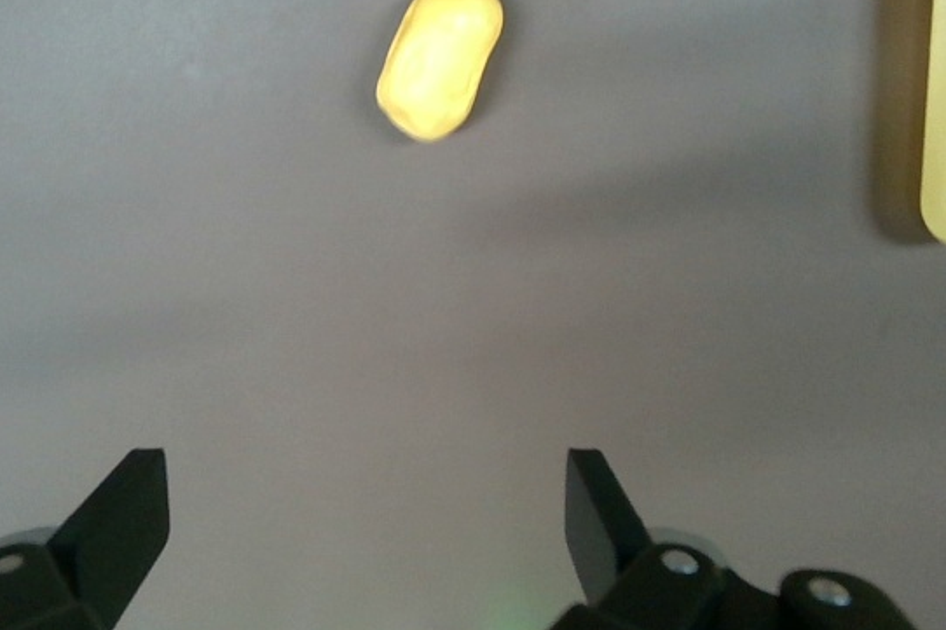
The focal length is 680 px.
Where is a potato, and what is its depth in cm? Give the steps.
Position in the image: (440, 56)
Edges: (392, 38), (482, 73)
Size in the image = sqrt((482 - 392)**2 + (73 - 38)**2) = 97 px
Real size ~ 5.5 cm
Distance = focal length * real size / size in the image = 680 * 5.5 / 97 = 38.6 cm
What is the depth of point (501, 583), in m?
0.53
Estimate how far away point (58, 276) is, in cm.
47.4
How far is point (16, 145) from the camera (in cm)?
44.9
